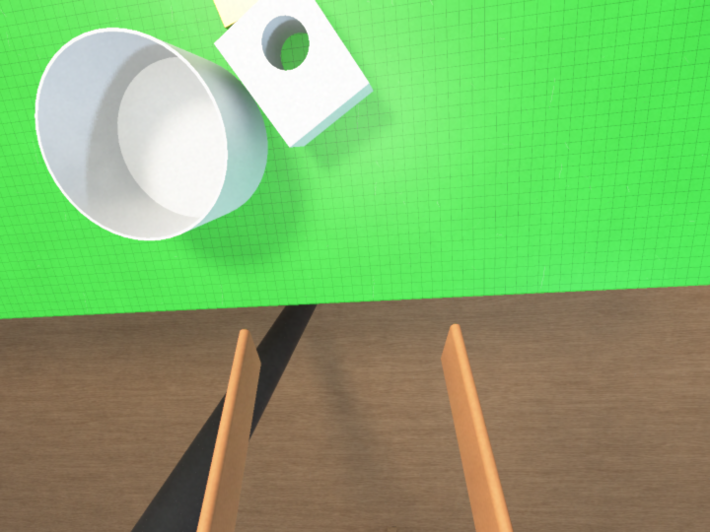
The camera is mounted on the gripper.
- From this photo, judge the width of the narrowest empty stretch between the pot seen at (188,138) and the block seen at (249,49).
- approximately 0.4 inches
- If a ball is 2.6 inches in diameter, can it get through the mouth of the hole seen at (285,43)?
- no
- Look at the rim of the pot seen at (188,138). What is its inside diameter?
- approximately 5.4 inches
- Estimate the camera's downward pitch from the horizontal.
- approximately 71°
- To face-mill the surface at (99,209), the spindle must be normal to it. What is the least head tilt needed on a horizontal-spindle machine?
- approximately 0°
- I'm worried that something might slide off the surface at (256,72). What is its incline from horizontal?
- approximately 0°
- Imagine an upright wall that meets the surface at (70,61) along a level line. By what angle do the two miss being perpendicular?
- approximately 90°
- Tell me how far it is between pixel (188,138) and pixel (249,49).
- approximately 4.2 inches
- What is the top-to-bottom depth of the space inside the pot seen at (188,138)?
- approximately 3.2 inches
